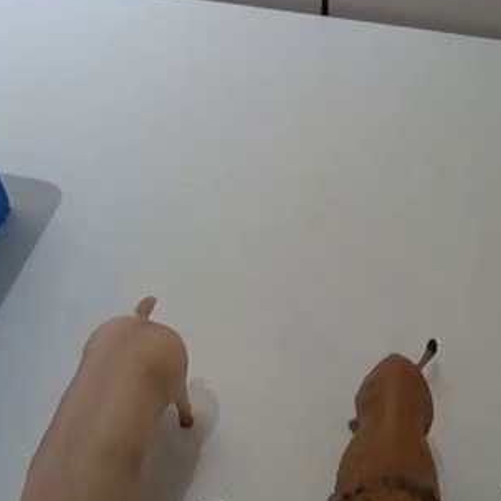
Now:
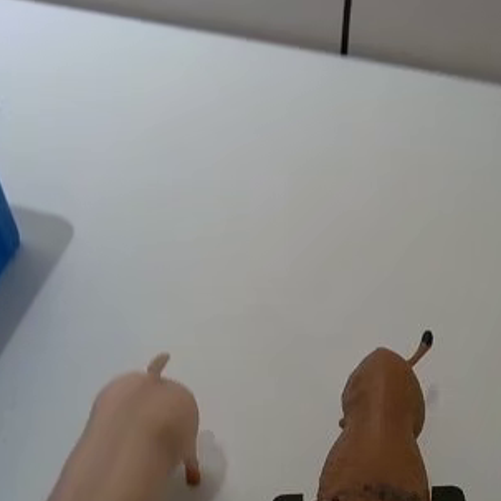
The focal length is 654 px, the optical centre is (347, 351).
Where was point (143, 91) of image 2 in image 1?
[125, 59]
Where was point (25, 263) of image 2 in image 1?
[16, 228]
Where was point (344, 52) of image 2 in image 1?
[326, 12]
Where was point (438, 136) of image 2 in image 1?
[420, 91]
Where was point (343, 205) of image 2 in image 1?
[326, 161]
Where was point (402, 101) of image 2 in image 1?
[383, 58]
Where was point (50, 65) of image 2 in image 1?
[32, 36]
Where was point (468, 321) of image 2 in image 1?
[452, 266]
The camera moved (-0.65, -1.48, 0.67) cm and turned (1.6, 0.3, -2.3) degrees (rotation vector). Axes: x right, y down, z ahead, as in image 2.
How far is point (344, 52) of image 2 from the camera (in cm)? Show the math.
Match in image 1: (326, 12)
Lens distortion: small
With the camera's turn undone = (326, 12) rotated by (-1.6, -0.3, 2.3) degrees = (336, 34)
Disparity in y = 34 − 52 = -18 px
Pixels from centre = 34 − 351 = -317 px
Depth = (focal length × move down − pixels from centre × move ahead) ÷ disparity = (654 × (-1.48) − (-317) × 0.67) ÷ (-18) = (-967.92 − (-212.39)) ÷ (-18) = -755.53 ÷ (-18) = 42.0 cm
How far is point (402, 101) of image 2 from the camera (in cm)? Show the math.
Match in image 1: (383, 58)
Lens distortion: small
With the camera's turn undone = (383, 58) rotated by (-1.6, -0.3, 2.3) degrees = (390, 81)
Disparity in y = 81 − 101 = -20 px
Pixels from centre = 81 − 351 = -270 px
Depth = (focal length × move down − pixels from centre × move ahead) ÷ disparity = (654 × (-1.48) − (-270) × 0.67) ÷ (-20) = (-967.92 − (-180.9)) ÷ (-20) = -787.02 ÷ (-20) = 39.4 cm
